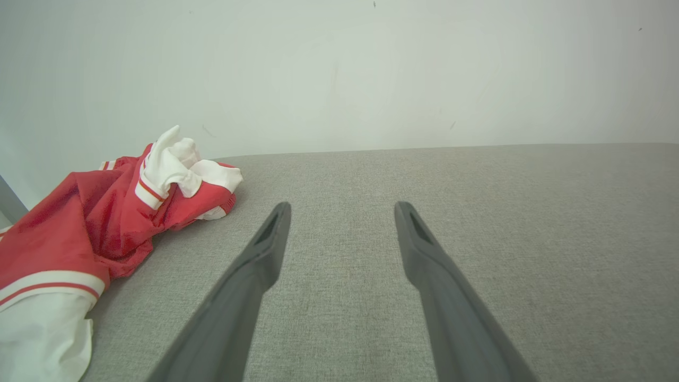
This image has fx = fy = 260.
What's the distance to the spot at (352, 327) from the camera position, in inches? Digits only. 7.8
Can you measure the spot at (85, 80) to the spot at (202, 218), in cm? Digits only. 58.8
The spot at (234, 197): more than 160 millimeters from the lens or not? yes
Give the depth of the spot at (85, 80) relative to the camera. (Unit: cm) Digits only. 56.8
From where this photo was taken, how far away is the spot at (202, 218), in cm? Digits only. 31.0
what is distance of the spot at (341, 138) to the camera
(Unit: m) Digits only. 0.630
